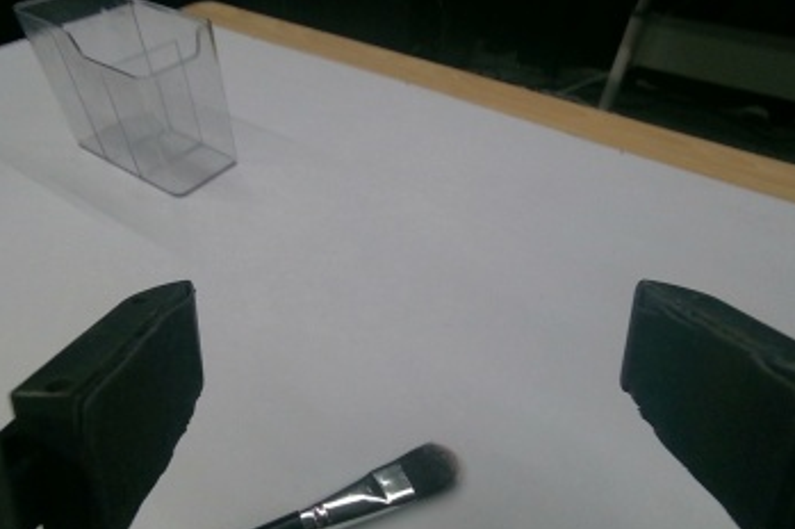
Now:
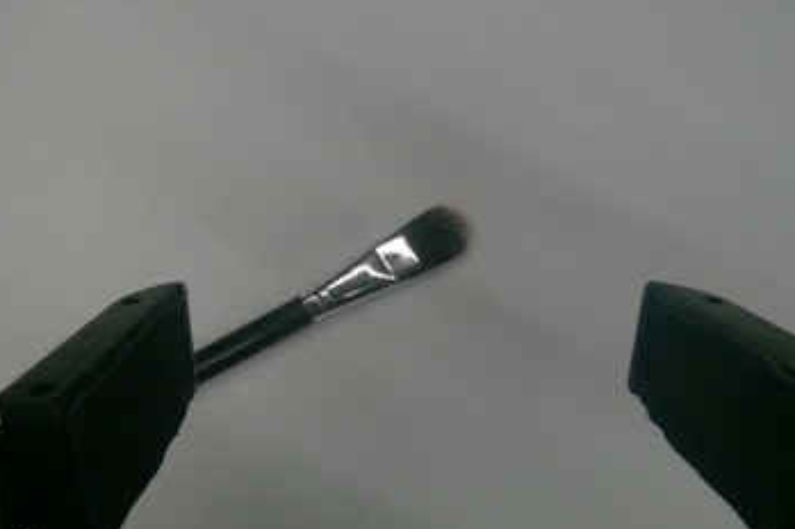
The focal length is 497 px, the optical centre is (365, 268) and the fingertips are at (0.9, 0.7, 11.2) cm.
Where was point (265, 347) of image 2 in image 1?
out of view
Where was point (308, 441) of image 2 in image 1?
out of view
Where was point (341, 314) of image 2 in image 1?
out of view
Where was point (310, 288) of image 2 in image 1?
[307, 504]
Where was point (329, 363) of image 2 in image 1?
out of view
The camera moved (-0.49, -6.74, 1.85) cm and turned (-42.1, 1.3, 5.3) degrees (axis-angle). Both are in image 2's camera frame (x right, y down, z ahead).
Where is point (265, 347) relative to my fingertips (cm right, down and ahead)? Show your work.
In image 1: out of view, so can't triangulate
Depth by eye ≈ 18.9 cm
Right of the camera = (x - centre x) · depth / focal length = (265 - 365) · 18.9 / 497 = -3.8 cm
Down from the camera = (y - centre y) · depth / focal length = (347 - 268) · 18.9 / 497 = 3.0 cm
From the fingertips = (right, down, depth) - fingertips = (-3.8, 3.0, 18.9) - (0.9, 0.7, 11.2) = (-4.7, 2.3, 7.7) cm
Between the fingers? no
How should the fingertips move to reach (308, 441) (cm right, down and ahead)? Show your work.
In image 1: out of view, so can't triangulate
Depth by eye ≈ 19.0 cm
Right of the camera = (x - centre x) · depth / focal length = (308 - 365) · 19.0 / 497 = -2.2 cm
Down from the camera = (y - centre y) · depth / focal length = (441 - 268) · 19.0 / 497 = 6.6 cm
From the fingertips = (right, down, depth) - fingertips = (-2.2, 6.6, 19.0) - (0.9, 0.7, 11.2) = (-3.1, 5.9, 7.8) cm
Between the fingers? no
